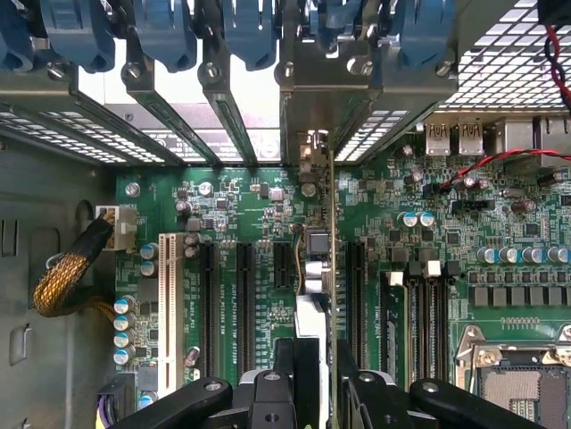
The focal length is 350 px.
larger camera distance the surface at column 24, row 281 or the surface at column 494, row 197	surface at column 494, row 197
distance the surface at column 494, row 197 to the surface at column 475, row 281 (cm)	4.9
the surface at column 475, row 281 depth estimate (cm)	20.0
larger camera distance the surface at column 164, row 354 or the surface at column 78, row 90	surface at column 164, row 354
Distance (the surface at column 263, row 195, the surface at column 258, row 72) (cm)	11.2
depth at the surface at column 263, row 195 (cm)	20.2
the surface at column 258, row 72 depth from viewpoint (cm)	9.3
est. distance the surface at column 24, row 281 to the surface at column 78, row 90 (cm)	9.2
